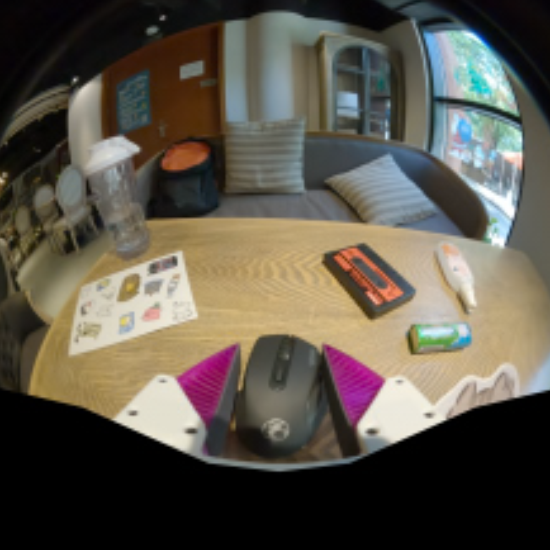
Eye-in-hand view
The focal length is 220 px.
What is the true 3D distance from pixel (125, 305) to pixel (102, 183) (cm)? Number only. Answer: 19.3
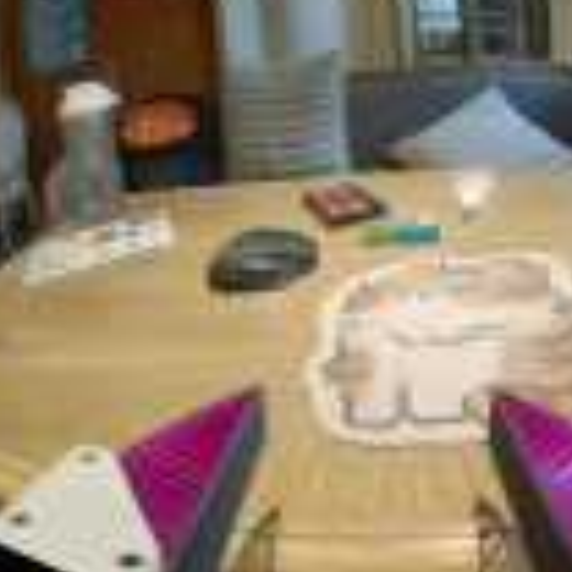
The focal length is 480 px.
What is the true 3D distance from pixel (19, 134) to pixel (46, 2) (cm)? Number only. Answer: 101.0
